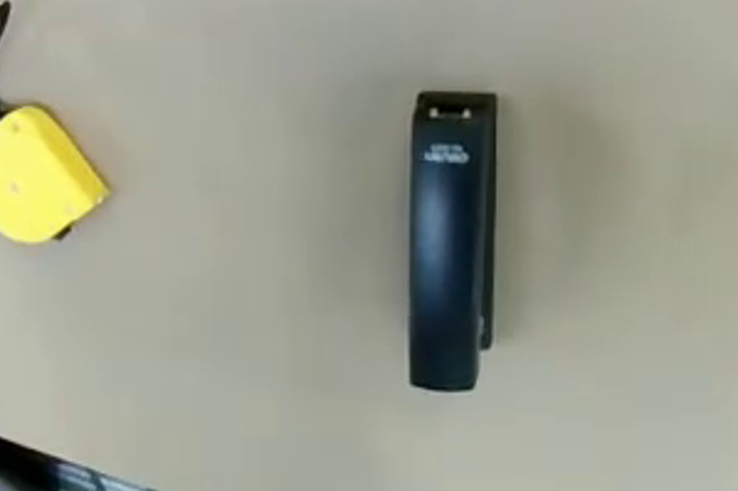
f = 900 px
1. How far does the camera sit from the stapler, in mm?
approximately 342 millimeters
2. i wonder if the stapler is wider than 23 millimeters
yes
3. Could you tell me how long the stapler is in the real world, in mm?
approximately 119 millimeters
